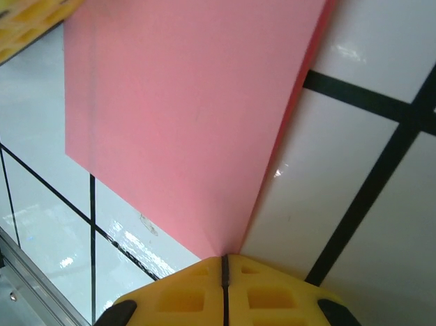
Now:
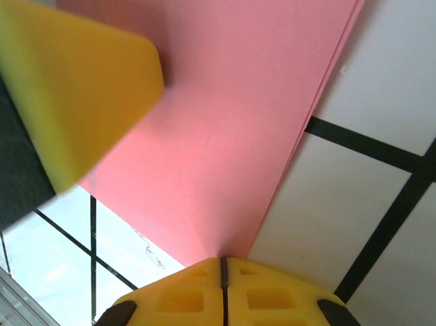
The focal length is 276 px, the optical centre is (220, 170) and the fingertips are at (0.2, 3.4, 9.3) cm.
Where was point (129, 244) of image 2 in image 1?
[126, 212]
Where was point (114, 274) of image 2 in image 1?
[112, 243]
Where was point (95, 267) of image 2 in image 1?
[94, 236]
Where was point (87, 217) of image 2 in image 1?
[87, 185]
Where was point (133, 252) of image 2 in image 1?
[129, 220]
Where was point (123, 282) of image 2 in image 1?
[120, 252]
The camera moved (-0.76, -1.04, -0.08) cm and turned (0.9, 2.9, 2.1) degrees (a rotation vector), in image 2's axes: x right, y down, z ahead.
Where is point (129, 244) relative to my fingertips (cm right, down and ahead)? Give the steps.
Same point in image 1: (126, 212)
Lens distortion: small
With the camera's turn undone = (126, 212) rotated by (-0.9, -2.9, -2.1) degrees = (112, 221)
Disparity in y = 221 - 244 = -23 px
Pixels from centre = 221 - 170 = 51 px
Depth = (focal length * move down - pixels from centre * move ahead) / disparity = (276 * (-1.04) - 51 * (-0.08)) / (-23) = (-287.04 - (-4.08)) / (-23) = -282.96 / (-23) = 12.3 cm
Right of the camera = (x - centre x) * depth / focal length = (129 - 220) * 12.3 / 276 = -4.1 cm
Down from the camera = (y - centre y) * depth / focal length = (244 - 170) * 12.3 / 276 = 3.3 cm
Offset = (right, down, depth) - fingertips = (-4.1, 3.3, 12.3) - (0.2, 3.4, 9.3) = (-4.3, -0.1, 3.0) cm
Between the fingers? no
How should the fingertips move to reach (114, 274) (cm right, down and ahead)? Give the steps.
Same point in image 1: (112, 243)
Lens distortion: small
With the camera's turn undone = (112, 243) rotated by (-0.9, -2.9, -2.1) degrees = (98, 254)
Disparity in y = 254 - 274 = -20 px
Pixels from centre = 254 - 170 = 84 px
Depth = (focal length * move down - pixels from centre * move ahead) / disparity = (276 * (-1.04) - 84 * (-0.08)) / (-20) = (-287.04 - (-6.72)) / (-20) = -280.32 / (-20) = 14.0 cm
Right of the camera = (x - centre x) * depth / focal length = (114 - 220) * 14.0 / 276 = -5.4 cm
Down from the camera = (y - centre y) * depth / focal length = (274 - 170) * 14.0 / 276 = 5.3 cm
Offset = (right, down, depth) - fingertips = (-5.4, 5.3, 14.0) - (0.2, 3.4, 9.3) = (-5.6, 1.9, 4.7) cm
Between the fingers? no
